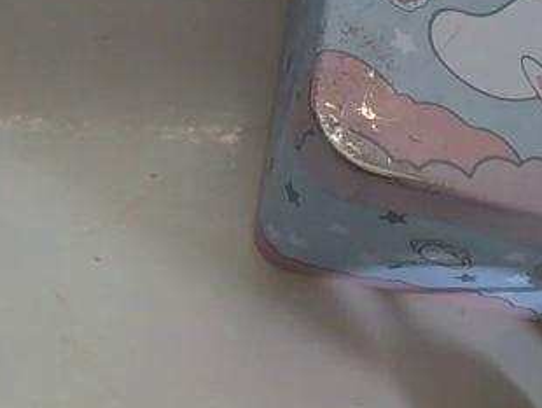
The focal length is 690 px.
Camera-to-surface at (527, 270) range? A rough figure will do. It's 18 centimeters away.
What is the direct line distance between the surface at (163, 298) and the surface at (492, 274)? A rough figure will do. Estimated: 9 centimeters.
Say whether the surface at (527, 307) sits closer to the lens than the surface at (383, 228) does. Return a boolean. false
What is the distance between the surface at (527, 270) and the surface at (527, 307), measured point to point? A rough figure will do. Somewhere around 4 centimeters.
